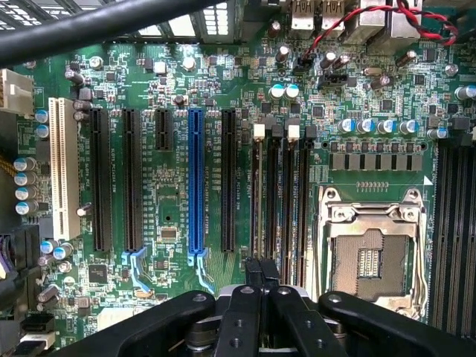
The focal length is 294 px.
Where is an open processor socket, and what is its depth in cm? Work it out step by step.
Location: (369, 256)
Endpoints: (316, 252), (422, 253)
Span in the image = √((422 − 316)² + (253 − 252)²) = 106 px
True span ≈ 7.4 cm
Distance = focal length × true span / span in the image = 294 × 7.4 / 106 = 20.5 cm
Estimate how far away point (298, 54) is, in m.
0.19
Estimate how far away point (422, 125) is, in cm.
19.2
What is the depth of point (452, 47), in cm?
19.0
